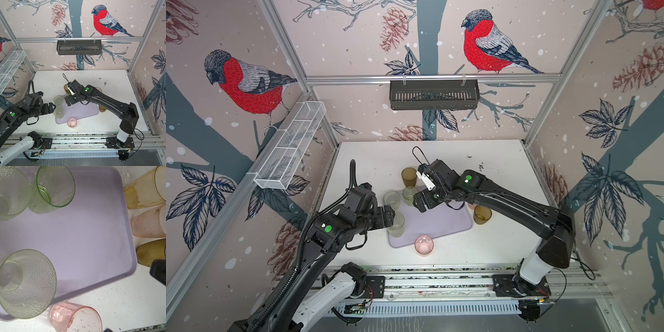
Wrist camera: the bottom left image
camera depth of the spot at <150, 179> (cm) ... 40.3
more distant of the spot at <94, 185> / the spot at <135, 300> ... spot at <135, 300>
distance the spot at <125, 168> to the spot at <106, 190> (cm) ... 10.8
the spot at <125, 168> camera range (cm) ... 49.6
